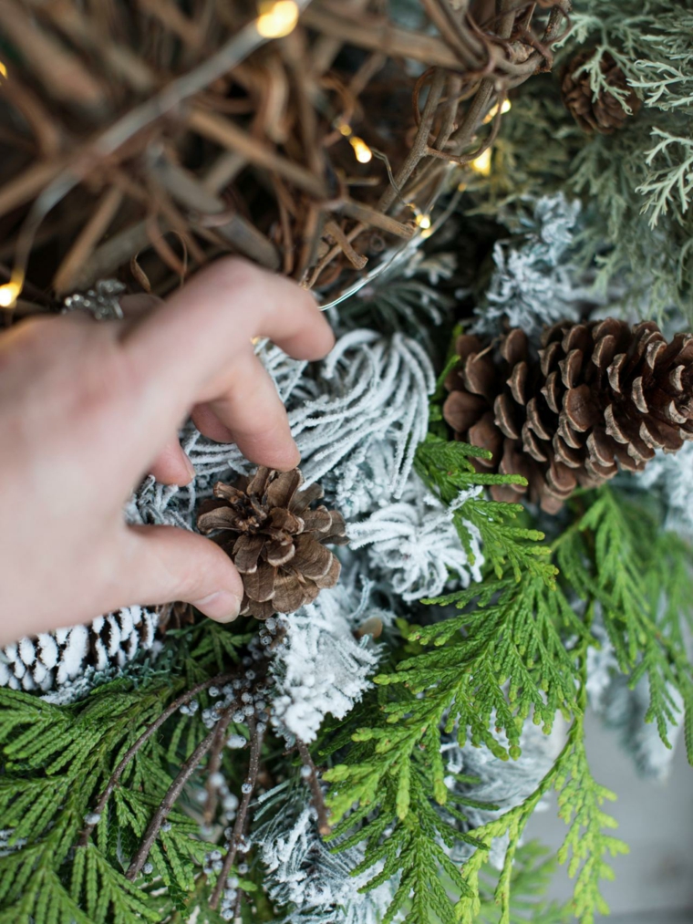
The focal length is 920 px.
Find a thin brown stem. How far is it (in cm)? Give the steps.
Position in the image: (241, 812)
Opposite edges: (213, 908), (256, 723)
Apparent span = sqrt((256 - 213)^2 + (908 - 723)^2) = 190 px
Actual span: about 5.3 cm
Depth = focal length * actual span / apparent span = 920 * 5.3 / 190 = 25.7 cm
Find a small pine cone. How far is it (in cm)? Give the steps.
Position in the image: (275, 540)
Opposite edges: (240, 479), (310, 600)
Apparent span = sqrt((310 - 240)^2 + (600 - 479)^2) = 140 px
Actual span: about 4.0 cm
Depth = focal length * actual span / apparent span = 920 * 4.0 / 140 = 26.3 cm
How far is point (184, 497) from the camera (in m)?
0.271
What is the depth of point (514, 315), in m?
0.307
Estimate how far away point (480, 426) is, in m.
0.296
